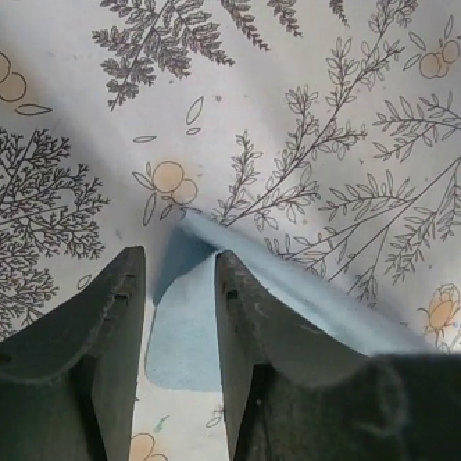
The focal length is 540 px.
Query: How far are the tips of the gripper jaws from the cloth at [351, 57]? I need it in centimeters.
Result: Something like 9.3 cm.
